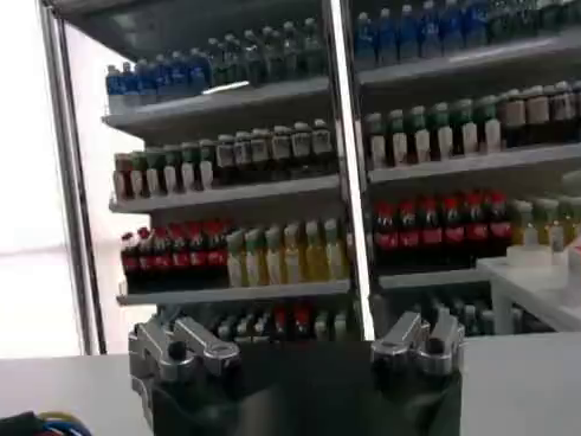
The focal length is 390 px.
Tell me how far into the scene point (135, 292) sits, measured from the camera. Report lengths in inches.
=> 58.3 in
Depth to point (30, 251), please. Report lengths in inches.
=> 91.3 in
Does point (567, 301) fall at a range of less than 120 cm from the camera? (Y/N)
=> Y
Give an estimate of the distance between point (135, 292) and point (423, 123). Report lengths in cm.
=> 120.6 cm
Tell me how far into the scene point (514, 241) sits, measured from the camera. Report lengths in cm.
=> 126.9 cm
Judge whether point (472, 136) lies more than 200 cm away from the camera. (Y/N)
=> N
